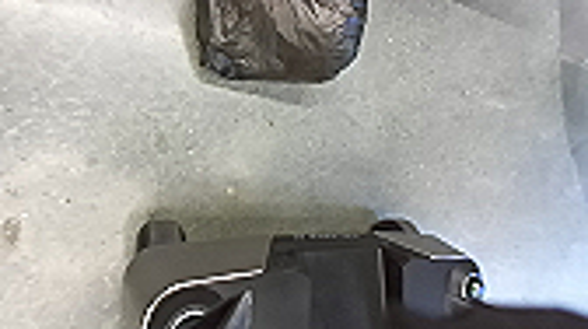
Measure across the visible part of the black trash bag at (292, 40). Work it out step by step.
Actual size ≈ 28.8 cm
Opposite edges: (201, 40), (358, 40)
Size in the image = 358 - 201 = 157 px
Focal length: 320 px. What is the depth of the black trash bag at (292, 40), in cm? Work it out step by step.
Distance = focal length × actual size / size in the image = 320 × 28.8 / 157 = 58.7 cm
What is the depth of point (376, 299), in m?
0.605
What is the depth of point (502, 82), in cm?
115.0
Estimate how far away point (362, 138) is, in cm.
86.8
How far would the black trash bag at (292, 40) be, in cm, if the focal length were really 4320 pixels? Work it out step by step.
Distance = focal length × actual size / size in the image = 4320 × 28.8 / 157 = 792.5 cm
